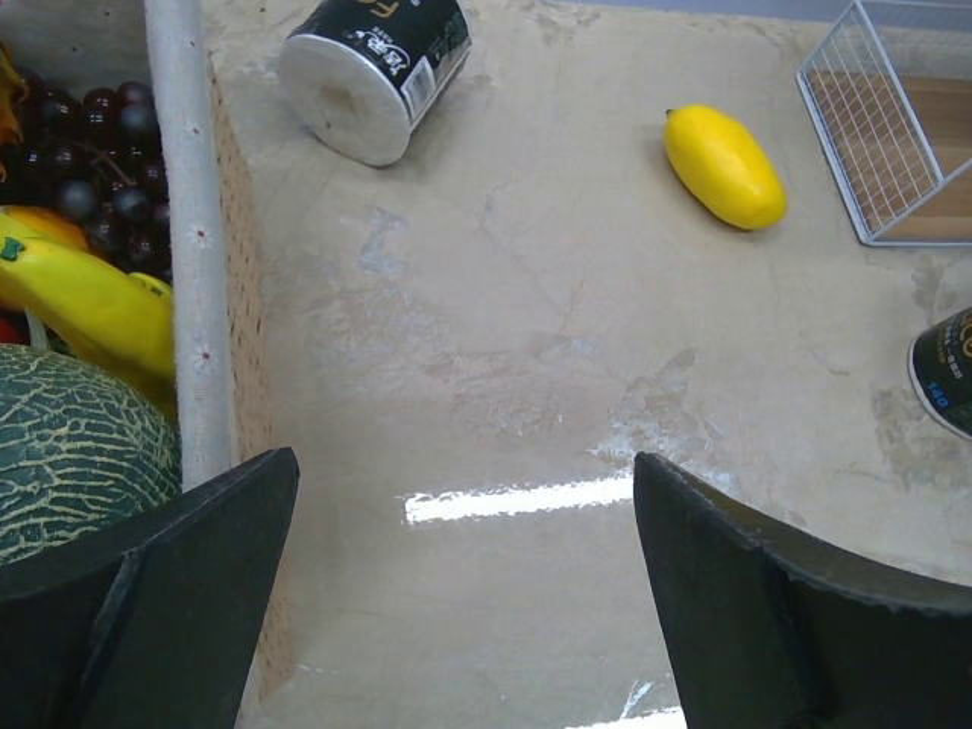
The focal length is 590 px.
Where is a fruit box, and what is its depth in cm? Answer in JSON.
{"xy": [82, 44], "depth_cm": 31.2}
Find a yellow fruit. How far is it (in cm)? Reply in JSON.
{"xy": [717, 158], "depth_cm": 45.2}
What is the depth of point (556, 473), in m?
0.391
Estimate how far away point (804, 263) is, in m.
0.493
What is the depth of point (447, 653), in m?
0.340
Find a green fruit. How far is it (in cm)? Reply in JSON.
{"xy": [88, 451], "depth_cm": 17.0}
